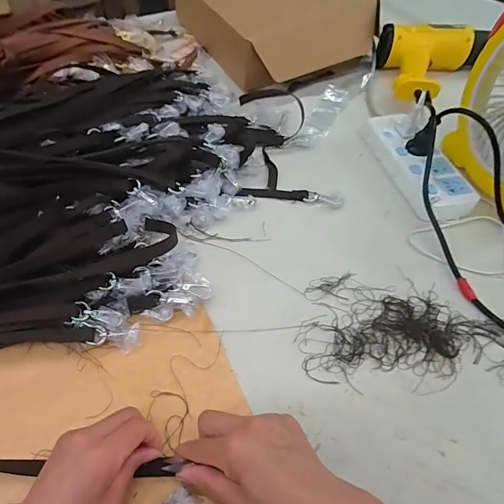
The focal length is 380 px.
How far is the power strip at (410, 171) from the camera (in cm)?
54.2
